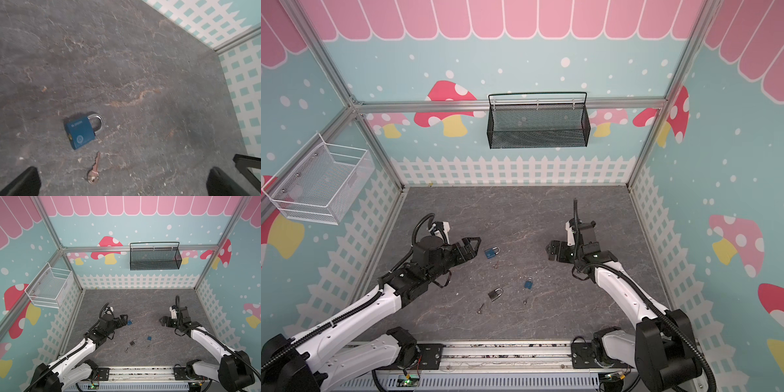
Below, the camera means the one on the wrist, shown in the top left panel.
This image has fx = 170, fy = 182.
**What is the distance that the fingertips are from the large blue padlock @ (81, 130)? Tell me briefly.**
17.0 cm in a straight line.

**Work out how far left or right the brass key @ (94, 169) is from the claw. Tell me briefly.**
Just about 3.9 cm to the left.

